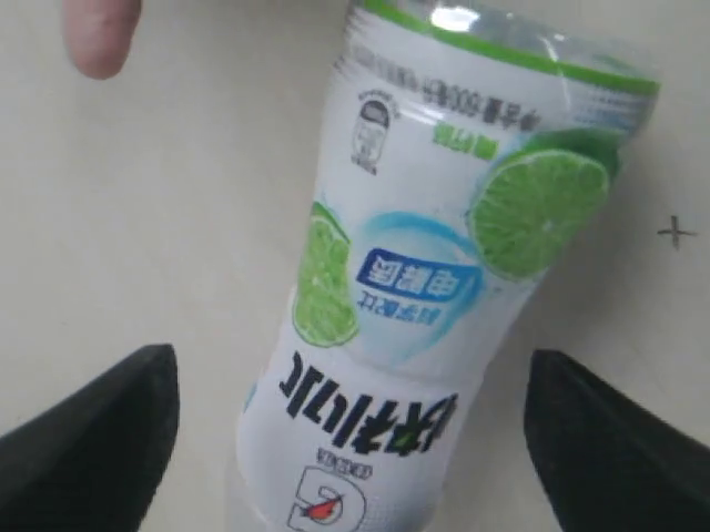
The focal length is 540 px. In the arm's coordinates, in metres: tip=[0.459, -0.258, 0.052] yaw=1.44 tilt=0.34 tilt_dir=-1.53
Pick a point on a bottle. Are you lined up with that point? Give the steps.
Bottle: pixel (422, 278)
Spot straight below the gripper: (375, 357)
Error right in the image ≈ 0.009 m
Error up in the image ≈ 0.022 m
Image right, in the arm's axes = (cos(yaw), sin(yaw)) = (cos(1.44), sin(1.44)) = (0.130, 0.991)
Image up, in the arm's axes = (-sin(yaw), cos(yaw)) = (-0.991, 0.130)
Move = error right * image right + error up * image up = 0.009 * (0.130, 0.991) + 0.022 * (-0.991, 0.130) = (-0.021, 0.012) m
Goal = tip + move = (0.459, -0.258) + (-0.021, 0.012) = (0.438, -0.246) m
Length of the move = sqrt((-0.021)^2 + 0.012^2) = 0.024 m
Lined up (within 0.02 m)? 0.024 >= 0.02, so no
